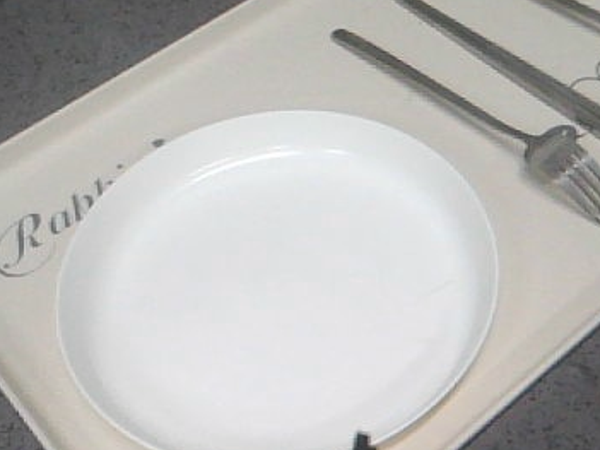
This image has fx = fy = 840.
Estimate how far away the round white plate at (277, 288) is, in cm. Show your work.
Real span ≈ 18.2 cm
Opposite edges: (58, 290), (496, 290)
Apparent span = 496 - 58 = 438 px
Distance from the camera = focal length · real span / apparent span = 840 · 18.2 / 438 = 34.9 cm
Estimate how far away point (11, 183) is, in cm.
41.3
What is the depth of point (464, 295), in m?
0.352
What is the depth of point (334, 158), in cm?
39.9
